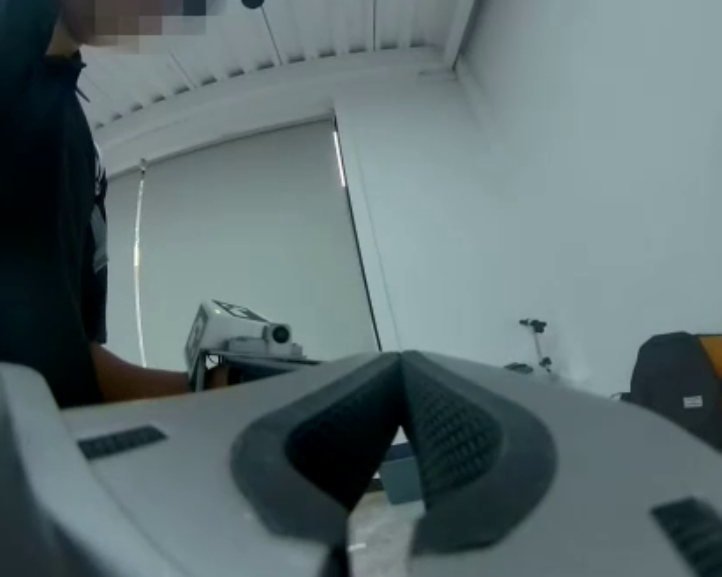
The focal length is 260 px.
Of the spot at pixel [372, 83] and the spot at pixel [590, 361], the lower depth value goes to the spot at pixel [590, 361].
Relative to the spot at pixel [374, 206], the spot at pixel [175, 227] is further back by 26 cm.
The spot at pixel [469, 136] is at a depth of 147 cm.
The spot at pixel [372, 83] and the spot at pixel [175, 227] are 178 cm apart.
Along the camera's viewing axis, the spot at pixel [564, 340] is 132 cm out.
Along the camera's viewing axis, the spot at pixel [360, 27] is 124 cm out.
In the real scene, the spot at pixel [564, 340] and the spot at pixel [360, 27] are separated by 241 cm, point to point.
